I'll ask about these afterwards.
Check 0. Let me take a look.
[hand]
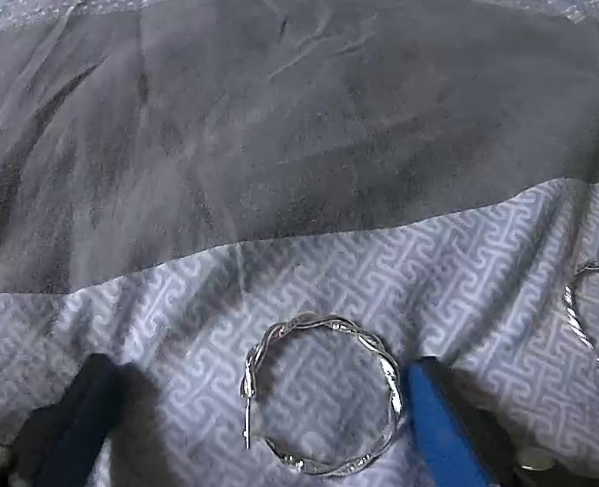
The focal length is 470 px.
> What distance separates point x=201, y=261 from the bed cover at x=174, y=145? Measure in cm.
4.5 centimetres
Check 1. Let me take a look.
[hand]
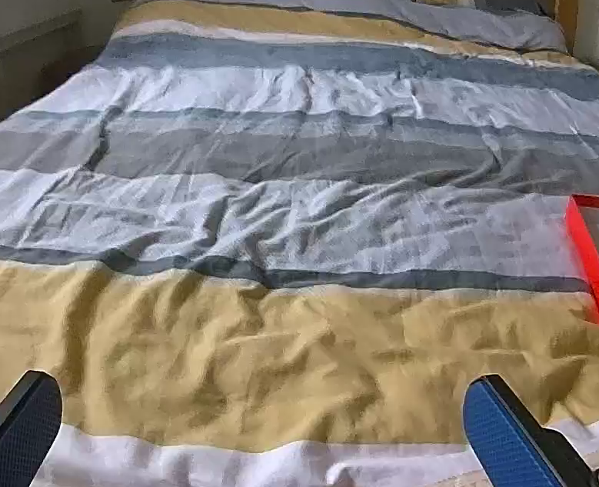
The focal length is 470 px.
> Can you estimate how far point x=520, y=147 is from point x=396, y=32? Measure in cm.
90.7 centimetres
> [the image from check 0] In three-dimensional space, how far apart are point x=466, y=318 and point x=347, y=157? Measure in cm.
6.0 centimetres
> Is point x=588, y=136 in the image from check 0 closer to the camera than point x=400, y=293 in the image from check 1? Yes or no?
yes
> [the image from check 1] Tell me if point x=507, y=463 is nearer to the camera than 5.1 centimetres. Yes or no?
no
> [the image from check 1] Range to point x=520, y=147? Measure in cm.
72.0 centimetres
